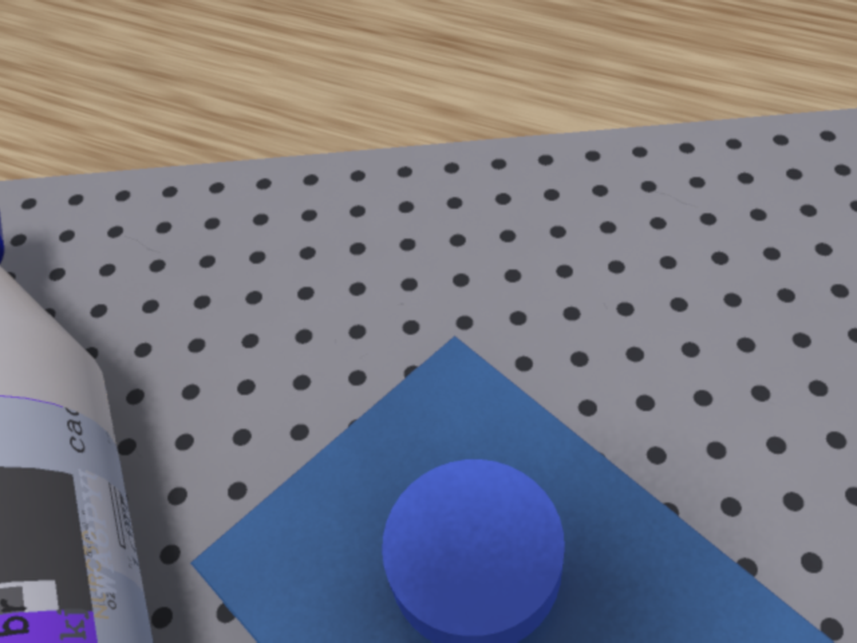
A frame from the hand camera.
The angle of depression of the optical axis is 55°.
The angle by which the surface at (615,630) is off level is 0°.
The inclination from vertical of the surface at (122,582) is 10°.
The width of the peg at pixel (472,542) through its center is 4cm.
